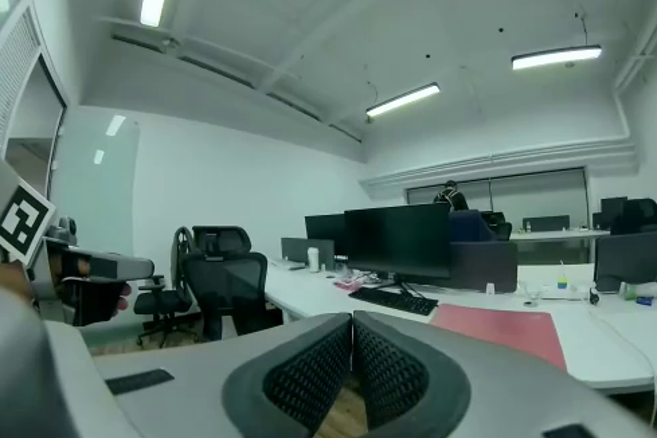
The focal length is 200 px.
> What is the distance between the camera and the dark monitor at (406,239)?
99.3 cm
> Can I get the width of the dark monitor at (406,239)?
34.4 cm
